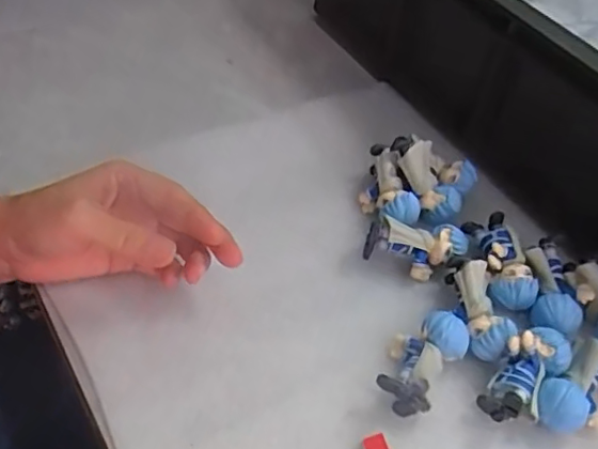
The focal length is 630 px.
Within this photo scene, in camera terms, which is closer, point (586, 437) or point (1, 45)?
point (586, 437)

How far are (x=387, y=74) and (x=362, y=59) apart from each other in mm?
35

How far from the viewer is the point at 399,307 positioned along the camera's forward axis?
1.238ft

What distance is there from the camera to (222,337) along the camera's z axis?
35.9 centimetres

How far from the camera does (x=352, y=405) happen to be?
33.6 centimetres

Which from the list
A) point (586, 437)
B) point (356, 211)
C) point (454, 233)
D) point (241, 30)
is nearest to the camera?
point (586, 437)

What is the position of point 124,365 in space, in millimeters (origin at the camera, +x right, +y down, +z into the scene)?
(-94, 76, 337)

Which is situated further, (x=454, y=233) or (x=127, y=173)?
(x=454, y=233)

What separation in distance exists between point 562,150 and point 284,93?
0.726 feet

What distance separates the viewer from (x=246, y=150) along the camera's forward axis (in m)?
0.470

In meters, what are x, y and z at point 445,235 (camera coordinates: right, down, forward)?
(0.091, 0.007, 0.387)

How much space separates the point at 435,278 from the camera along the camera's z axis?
0.397 meters

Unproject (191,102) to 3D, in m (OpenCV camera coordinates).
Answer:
(-0.085, -0.097, 0.496)

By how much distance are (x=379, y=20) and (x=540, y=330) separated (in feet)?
0.904

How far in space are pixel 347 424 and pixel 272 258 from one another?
11.6cm

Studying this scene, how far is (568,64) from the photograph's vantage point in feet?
1.178

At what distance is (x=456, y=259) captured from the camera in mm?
383

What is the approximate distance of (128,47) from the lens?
535 millimetres

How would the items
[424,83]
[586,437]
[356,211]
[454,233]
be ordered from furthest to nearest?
[424,83]
[356,211]
[454,233]
[586,437]

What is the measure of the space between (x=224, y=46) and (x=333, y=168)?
0.181 metres

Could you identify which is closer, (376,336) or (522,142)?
(376,336)

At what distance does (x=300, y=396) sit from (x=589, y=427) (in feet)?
0.506

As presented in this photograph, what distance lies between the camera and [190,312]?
0.367 meters
